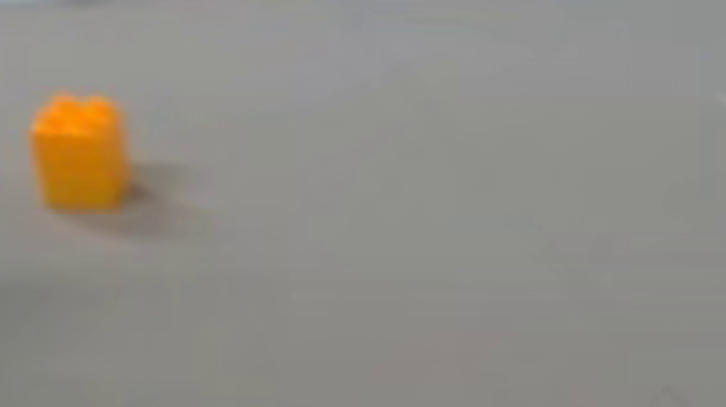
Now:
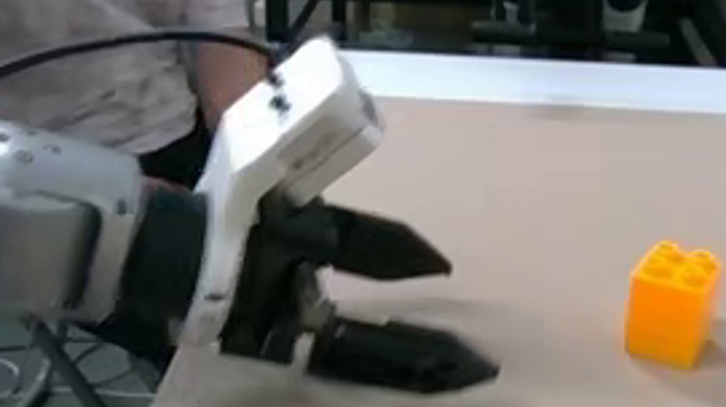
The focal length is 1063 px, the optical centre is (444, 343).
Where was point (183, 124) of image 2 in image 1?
out of view
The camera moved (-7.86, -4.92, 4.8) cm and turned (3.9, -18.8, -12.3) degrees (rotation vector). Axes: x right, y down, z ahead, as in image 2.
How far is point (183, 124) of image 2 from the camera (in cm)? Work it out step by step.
Same point in image 1: out of view, so can't triangulate
Estimated depth ~ 115.7 cm
